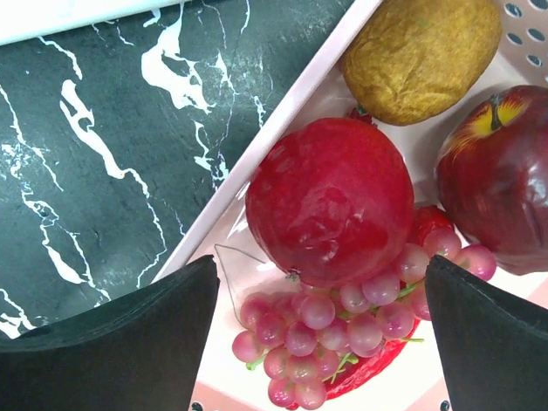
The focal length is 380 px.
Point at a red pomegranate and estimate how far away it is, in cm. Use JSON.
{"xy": [331, 194], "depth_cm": 14.5}
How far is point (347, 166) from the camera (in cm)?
14.7
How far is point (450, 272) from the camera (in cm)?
12.1
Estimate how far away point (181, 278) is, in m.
0.114
